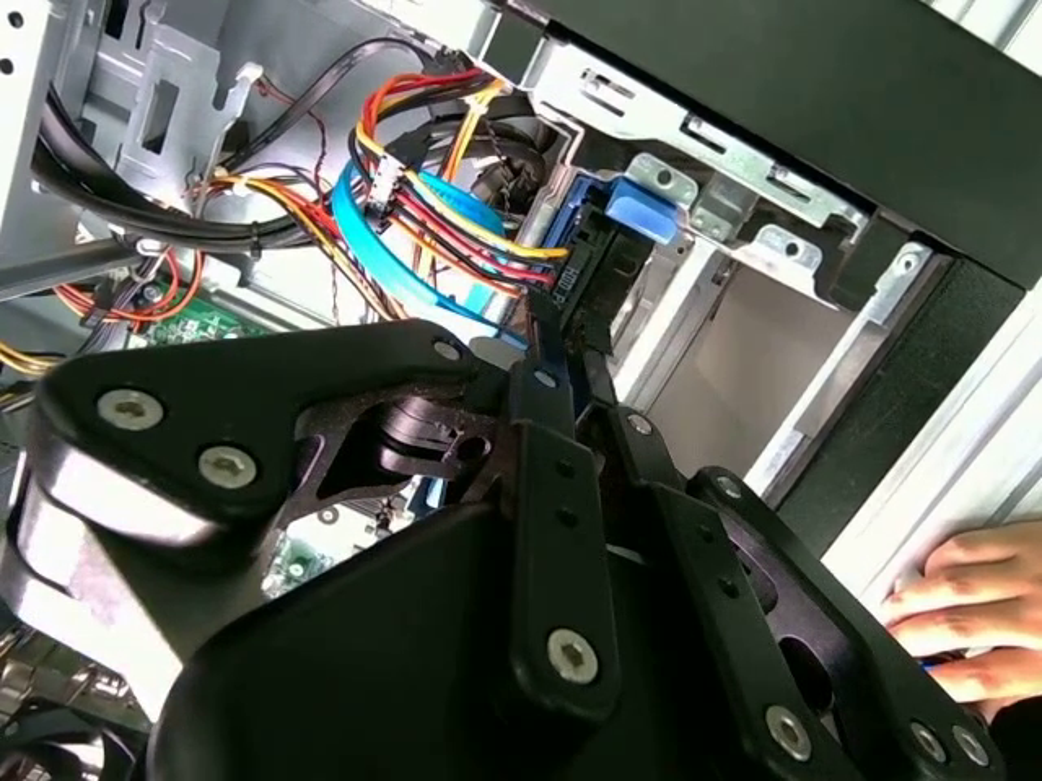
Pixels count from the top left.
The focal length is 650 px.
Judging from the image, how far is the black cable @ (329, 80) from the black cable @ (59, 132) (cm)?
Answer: around 11.9 centimetres
